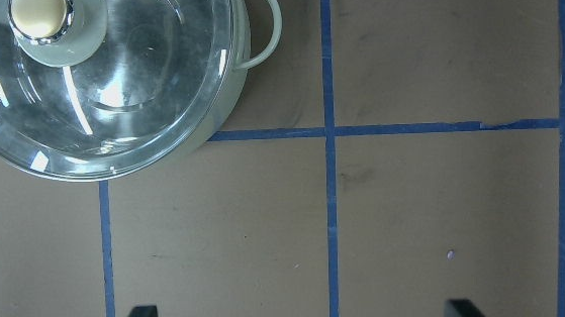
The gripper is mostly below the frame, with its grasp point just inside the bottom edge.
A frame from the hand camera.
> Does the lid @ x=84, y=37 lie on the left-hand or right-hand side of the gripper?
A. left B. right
A
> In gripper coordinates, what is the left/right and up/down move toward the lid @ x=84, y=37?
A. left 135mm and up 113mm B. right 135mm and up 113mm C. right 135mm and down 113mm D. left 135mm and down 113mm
A
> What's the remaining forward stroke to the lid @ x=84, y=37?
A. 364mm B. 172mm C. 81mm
B
